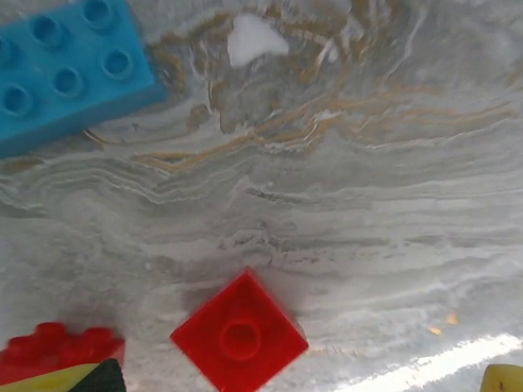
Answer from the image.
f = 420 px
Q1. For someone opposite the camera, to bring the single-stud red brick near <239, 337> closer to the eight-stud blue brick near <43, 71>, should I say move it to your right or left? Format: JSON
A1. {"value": "right"}

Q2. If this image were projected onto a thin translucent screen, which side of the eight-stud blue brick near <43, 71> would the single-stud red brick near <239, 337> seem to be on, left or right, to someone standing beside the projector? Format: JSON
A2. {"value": "right"}

